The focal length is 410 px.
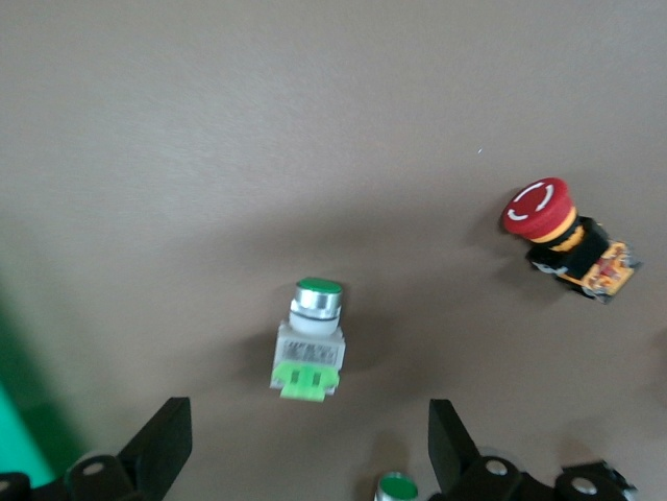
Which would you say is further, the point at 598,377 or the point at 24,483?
the point at 598,377

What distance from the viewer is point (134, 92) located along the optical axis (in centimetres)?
21.6

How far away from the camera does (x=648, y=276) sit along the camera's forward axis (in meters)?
0.271

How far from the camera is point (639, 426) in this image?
11.37 inches

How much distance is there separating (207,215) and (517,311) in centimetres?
20.3

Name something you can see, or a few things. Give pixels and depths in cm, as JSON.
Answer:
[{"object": "green button", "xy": [310, 339], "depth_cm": 22.2}]

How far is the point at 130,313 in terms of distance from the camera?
235mm

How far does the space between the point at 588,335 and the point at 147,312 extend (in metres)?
0.285

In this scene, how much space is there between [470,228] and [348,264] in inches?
3.12

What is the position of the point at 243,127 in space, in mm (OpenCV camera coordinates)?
(-52, -71, 225)

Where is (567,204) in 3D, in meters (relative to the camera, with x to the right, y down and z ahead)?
(0.129, -0.028, 0.224)

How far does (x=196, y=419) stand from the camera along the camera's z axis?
0.250 m

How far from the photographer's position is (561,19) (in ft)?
0.776

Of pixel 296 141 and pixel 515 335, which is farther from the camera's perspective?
pixel 515 335

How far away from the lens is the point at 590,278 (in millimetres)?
232

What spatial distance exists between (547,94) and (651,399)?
0.227 meters

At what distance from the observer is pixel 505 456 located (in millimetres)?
280

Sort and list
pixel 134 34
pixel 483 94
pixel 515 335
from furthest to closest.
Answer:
pixel 515 335, pixel 483 94, pixel 134 34
